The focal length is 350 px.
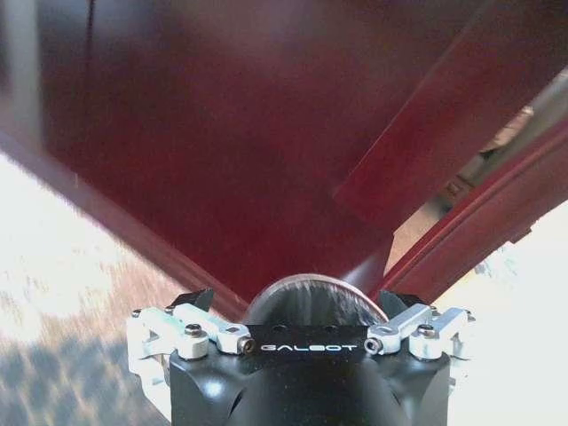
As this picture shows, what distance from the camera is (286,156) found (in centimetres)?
57.0

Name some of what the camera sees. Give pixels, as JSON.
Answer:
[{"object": "trash bin", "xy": [311, 287]}]
